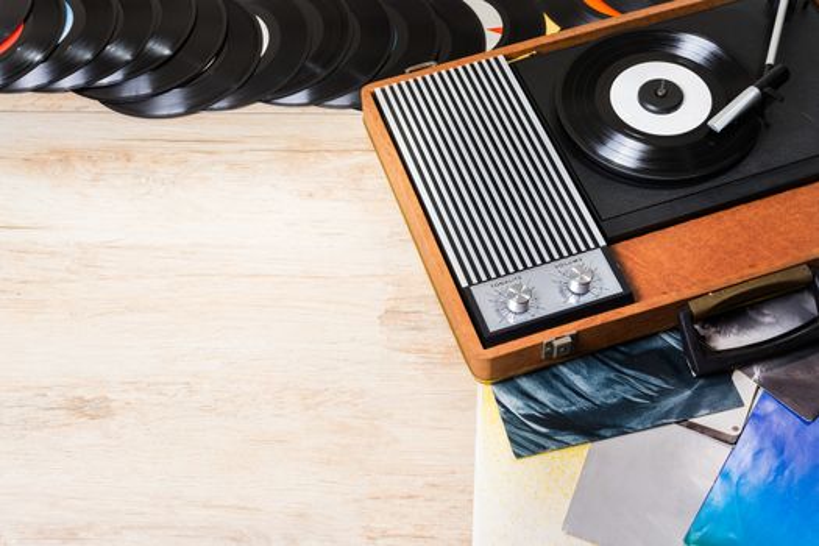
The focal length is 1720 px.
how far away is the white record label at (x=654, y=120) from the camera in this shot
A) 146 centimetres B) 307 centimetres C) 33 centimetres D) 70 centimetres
A)
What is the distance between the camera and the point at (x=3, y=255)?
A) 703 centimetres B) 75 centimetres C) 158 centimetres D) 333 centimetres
C)
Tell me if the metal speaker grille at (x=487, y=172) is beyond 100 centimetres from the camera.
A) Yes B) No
A)
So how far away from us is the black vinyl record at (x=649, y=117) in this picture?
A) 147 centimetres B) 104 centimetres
A)
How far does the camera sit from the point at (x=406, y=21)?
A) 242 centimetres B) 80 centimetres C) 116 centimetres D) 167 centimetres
D)
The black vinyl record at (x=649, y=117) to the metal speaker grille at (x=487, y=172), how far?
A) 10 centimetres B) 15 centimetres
B)
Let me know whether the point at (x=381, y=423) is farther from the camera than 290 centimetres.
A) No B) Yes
A)
